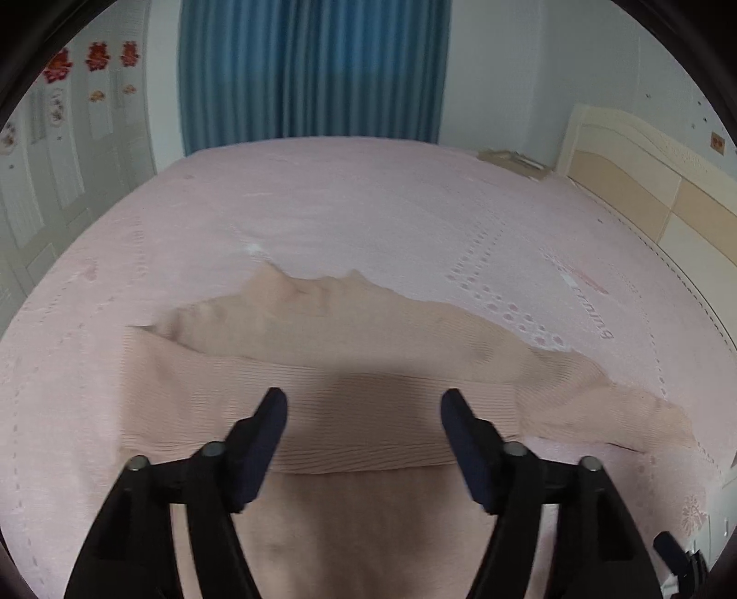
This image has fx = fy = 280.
The depth of the spot at pixel (576, 296) is 374 millimeters.
Checking the spot at pixel (206, 144) against the spot at pixel (395, 402), the farther from the camera turns out to be the spot at pixel (206, 144).
Of the spot at pixel (592, 402) and the spot at pixel (389, 137), the more remote from the camera is the spot at pixel (389, 137).
As the crow flies, the spot at pixel (592, 402) to the spot at pixel (261, 175) is 863 millimeters.
The distance separating the spot at pixel (240, 455) and the spot at pixel (576, 296) is roughly 499 millimeters.
The Euclidean distance from the spot at pixel (206, 144) to the spot at pixel (395, 402) measures 2194 millimeters.
The distance from the camera to the spot at pixel (240, 455) is 70 millimeters.
The camera is separated from the spot at pixel (261, 175) by 680 millimeters.
